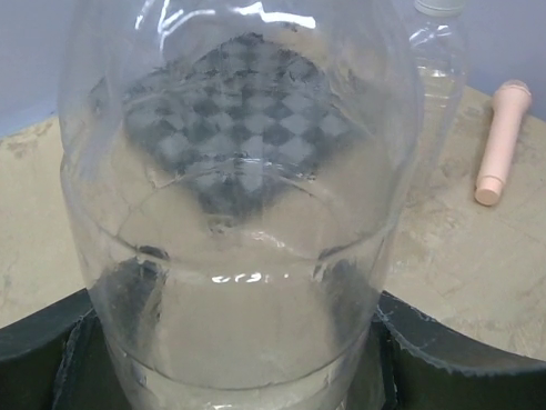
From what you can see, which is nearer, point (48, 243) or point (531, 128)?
point (48, 243)

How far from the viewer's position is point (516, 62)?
0.62 metres

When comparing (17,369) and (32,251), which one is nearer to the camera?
(17,369)

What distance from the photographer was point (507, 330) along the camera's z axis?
394 mm

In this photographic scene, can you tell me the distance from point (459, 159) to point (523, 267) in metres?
0.17

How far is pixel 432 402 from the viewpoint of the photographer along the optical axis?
62mm

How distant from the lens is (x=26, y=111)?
593 mm

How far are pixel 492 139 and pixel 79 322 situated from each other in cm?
56.0

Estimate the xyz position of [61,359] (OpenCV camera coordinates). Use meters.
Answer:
(-0.039, 0.028, 0.078)

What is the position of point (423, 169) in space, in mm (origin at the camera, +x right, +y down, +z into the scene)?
(162, -38, 466)

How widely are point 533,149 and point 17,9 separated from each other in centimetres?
68.6

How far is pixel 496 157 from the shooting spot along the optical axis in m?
0.51

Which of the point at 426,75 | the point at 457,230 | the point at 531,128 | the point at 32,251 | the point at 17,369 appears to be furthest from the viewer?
the point at 531,128

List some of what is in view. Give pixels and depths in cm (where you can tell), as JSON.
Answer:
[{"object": "pinkish stick", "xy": [502, 140], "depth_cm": 53.1}, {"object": "bottle", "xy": [239, 200]}]

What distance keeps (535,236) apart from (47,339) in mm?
510

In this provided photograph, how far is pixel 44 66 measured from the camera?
58.0 cm

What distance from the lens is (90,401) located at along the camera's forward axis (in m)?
0.09

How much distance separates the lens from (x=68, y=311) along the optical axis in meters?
0.09
